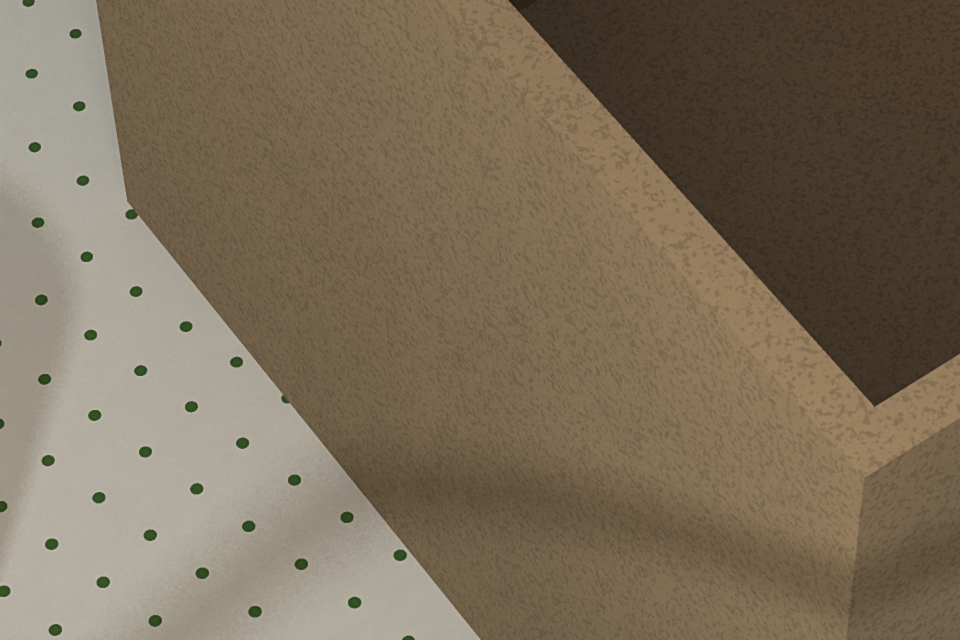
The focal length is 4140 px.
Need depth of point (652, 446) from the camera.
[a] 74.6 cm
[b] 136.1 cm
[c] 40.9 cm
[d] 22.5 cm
[a] 74.6 cm
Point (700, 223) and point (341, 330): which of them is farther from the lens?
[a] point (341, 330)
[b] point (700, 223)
[a] point (341, 330)
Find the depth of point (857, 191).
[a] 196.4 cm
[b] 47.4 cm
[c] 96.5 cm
[c] 96.5 cm
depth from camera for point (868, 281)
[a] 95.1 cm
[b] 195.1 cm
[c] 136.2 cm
[a] 95.1 cm
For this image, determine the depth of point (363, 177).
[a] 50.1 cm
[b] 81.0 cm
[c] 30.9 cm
[b] 81.0 cm
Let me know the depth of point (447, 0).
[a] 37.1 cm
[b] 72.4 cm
[b] 72.4 cm
